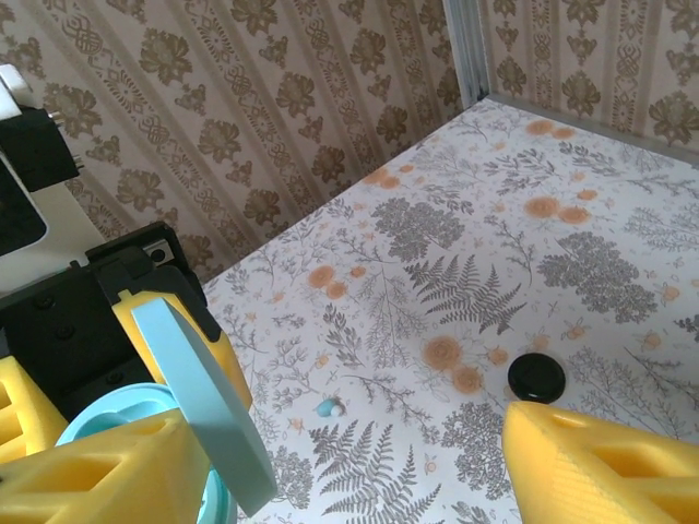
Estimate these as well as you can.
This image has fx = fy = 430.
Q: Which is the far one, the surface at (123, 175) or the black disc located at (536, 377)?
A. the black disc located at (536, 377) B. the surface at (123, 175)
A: B. the surface at (123, 175)
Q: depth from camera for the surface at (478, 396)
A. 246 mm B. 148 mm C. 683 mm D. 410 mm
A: D. 410 mm
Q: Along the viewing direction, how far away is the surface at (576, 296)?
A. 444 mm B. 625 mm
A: A. 444 mm
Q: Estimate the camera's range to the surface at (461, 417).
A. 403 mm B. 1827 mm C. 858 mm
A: A. 403 mm
